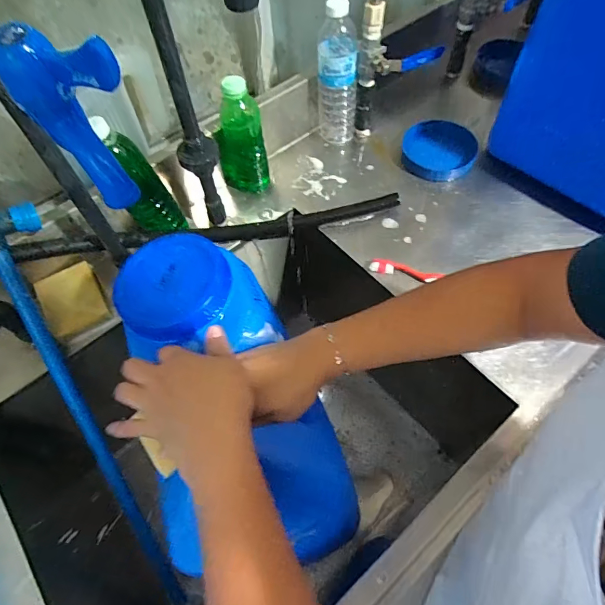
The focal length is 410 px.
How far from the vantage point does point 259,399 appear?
1.170ft

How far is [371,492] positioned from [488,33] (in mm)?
879

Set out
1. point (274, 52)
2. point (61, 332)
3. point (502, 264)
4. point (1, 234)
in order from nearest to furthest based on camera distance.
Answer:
point (502, 264)
point (1, 234)
point (61, 332)
point (274, 52)

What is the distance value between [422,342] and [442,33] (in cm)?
63.0

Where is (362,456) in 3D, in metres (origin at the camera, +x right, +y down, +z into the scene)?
(0.114, 0.294, 0.779)

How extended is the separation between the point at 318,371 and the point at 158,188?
348mm

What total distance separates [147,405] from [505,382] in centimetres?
40.7

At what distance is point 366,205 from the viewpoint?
0.629 metres

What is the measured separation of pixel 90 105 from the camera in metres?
0.490

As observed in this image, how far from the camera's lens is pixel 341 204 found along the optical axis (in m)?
0.641

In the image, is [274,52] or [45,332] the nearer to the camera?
[45,332]

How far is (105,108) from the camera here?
0.504 metres

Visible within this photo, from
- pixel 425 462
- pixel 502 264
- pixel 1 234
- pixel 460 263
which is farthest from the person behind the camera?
pixel 425 462

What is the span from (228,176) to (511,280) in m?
0.476

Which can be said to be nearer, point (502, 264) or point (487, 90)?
point (502, 264)

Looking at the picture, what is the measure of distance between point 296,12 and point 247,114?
0.324 metres

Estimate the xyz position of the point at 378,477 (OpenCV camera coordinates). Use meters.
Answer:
(0.142, 0.325, 0.760)

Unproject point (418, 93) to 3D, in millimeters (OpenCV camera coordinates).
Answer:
(226, -407, 798)

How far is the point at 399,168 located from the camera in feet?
2.238

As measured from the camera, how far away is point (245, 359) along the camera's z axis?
1.268 feet

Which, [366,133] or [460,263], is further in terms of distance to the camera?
[366,133]

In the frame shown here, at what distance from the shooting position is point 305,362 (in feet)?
1.224

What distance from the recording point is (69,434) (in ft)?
1.968
